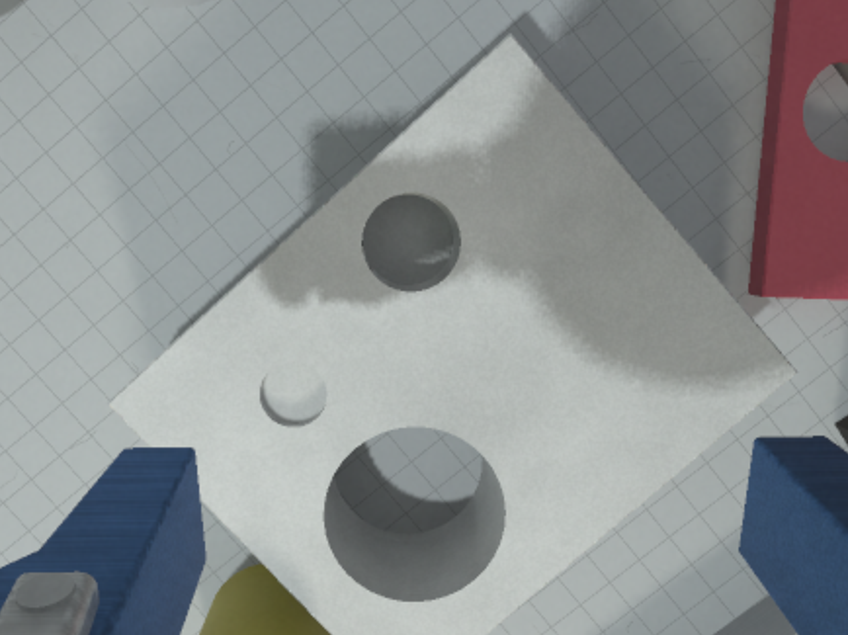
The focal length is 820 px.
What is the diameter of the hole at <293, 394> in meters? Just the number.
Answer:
0.015
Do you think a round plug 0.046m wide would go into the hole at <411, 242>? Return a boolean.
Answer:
False
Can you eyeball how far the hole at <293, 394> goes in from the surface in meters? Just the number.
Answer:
0.003
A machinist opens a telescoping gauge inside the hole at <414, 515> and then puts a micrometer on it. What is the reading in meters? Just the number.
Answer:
0.042
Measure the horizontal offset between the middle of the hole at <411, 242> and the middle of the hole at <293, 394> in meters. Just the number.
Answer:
0.043
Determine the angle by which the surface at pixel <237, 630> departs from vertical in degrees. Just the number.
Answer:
0
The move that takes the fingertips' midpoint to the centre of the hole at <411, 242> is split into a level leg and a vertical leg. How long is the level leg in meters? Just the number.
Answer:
0.029
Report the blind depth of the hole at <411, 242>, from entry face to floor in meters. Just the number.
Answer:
0.018
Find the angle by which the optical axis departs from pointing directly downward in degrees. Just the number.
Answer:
8
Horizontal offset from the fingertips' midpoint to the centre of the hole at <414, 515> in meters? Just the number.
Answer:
0.033
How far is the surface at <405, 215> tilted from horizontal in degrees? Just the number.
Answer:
0
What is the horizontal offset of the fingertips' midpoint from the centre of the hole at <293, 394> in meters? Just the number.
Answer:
0.030
